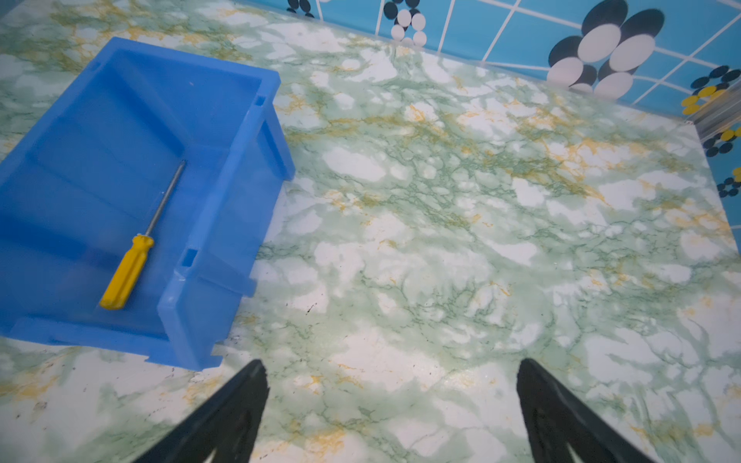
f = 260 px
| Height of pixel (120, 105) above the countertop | 0.081 m |
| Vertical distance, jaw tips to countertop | 0.181 m |
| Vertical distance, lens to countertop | 0.287 m |
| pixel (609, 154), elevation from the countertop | 0.000 m |
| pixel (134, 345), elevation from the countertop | 0.053 m |
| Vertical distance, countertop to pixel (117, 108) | 0.082 m |
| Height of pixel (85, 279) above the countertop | 0.023 m |
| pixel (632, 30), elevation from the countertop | 0.081 m |
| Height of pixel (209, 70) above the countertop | 0.106 m |
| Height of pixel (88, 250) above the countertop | 0.036 m |
